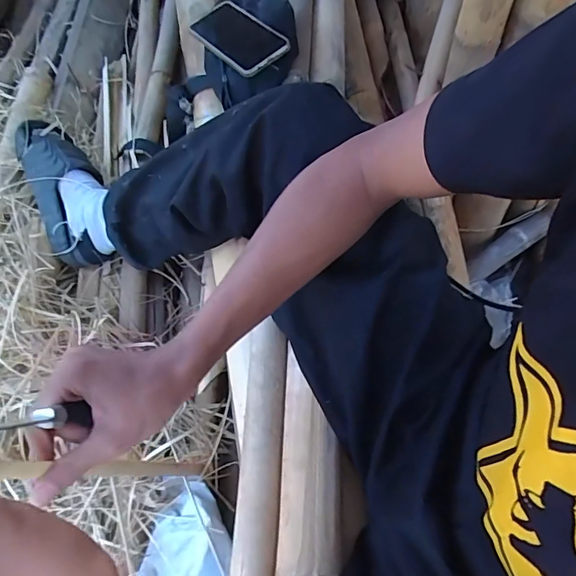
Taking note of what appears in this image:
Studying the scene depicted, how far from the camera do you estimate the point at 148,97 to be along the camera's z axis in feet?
2.662

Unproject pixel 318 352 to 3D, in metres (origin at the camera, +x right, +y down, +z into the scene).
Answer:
(0.028, 0.061, 0.441)

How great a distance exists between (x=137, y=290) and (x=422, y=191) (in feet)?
1.659

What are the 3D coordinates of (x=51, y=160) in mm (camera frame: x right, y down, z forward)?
(-365, -197, 689)

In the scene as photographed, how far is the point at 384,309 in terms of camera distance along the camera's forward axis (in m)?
0.412

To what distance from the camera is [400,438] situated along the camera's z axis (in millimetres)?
402

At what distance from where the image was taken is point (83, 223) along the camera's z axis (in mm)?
664

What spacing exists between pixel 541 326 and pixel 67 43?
1.041 m

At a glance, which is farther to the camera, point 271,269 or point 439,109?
point 271,269

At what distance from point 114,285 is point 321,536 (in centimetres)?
51.1

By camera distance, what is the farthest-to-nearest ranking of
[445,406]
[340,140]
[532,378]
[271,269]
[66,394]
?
[340,140]
[445,406]
[271,269]
[66,394]
[532,378]

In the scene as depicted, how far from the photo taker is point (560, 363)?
9.68 inches

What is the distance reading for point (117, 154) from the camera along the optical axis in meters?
0.794

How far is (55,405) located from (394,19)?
1013mm

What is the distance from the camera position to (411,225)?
0.447 meters

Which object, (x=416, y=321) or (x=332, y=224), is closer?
(x=332, y=224)

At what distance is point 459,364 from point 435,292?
6.7 centimetres

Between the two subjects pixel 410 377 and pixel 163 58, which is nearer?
pixel 410 377

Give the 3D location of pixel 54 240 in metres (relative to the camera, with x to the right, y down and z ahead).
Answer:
(-0.353, -0.073, 0.676)

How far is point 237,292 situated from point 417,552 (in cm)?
23.5

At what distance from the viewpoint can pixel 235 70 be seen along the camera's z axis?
2.027 ft

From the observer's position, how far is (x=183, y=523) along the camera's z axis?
1.867 ft

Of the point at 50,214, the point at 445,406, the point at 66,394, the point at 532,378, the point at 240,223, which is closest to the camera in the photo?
the point at 532,378
